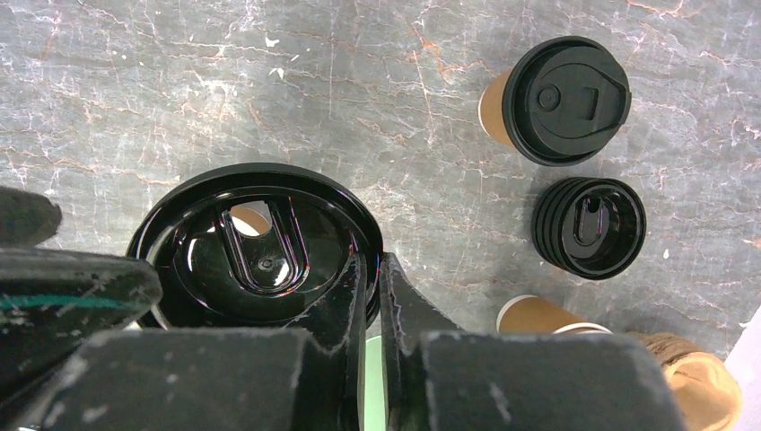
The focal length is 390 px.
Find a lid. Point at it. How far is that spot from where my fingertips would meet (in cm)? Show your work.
Where the fingertips would meet: pixel (374, 260), depth ~ 15.0 cm
Lid: pixel (566, 101), depth ~ 25.9 cm
Ahead = object depth - fingertip depth = 25.9 - 15.0 = 10.9 cm
Right of the fingertips ~ 12.8 cm
Down from the fingertips ~ -9.5 cm
Distance = sqrt(ahead**2 + right**2 + down**2) = sqrt(10.9**2 + 12.8**2 + (-9.5)**2) = 19.3 cm
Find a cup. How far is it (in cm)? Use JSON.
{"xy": [529, 314], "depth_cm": 36.1}
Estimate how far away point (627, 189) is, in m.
0.337
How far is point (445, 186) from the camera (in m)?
0.369
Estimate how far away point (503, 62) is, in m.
0.350
